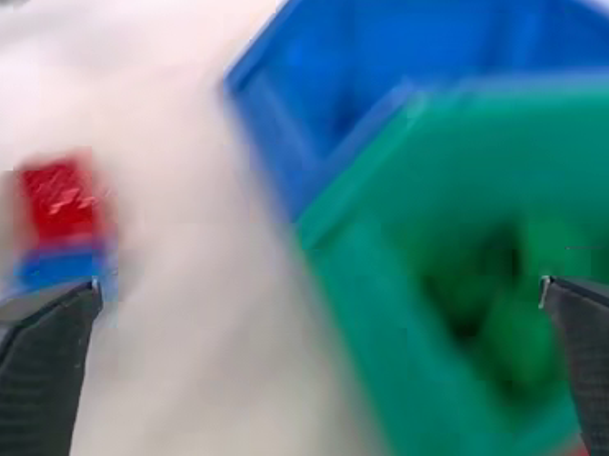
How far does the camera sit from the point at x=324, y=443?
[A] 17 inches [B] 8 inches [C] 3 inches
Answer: [B]
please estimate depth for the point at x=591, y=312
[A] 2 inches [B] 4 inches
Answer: [B]
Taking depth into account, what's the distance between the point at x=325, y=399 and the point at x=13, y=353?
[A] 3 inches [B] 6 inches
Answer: [B]
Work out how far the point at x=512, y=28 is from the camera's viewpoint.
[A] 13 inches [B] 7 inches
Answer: [A]
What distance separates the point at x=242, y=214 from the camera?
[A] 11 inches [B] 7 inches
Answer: [A]
